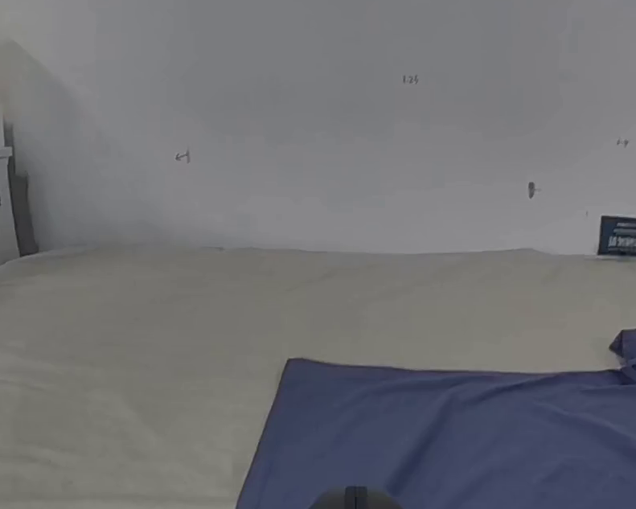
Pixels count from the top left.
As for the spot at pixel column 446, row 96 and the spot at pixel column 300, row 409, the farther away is the spot at pixel column 446, row 96.
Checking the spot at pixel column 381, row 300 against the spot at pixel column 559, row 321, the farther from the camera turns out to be the spot at pixel column 381, row 300.
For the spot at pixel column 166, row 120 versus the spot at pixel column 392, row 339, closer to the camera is the spot at pixel column 392, row 339.
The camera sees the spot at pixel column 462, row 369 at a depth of 0.549m.
